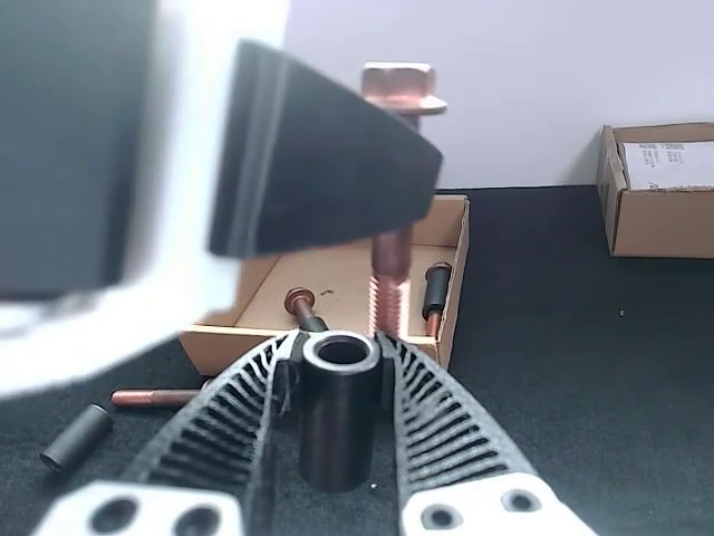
What's the depth to the bolt at pixel (391, 262) (centimetres)?

12.6 centimetres.

What's the camera depth reading for the black sleeve at pixel (337, 414) (centimetres)?

11.7 centimetres.

Which one is deeper in the image, the spot at (571, 332) or the spot at (509, 503)?

The spot at (571, 332).

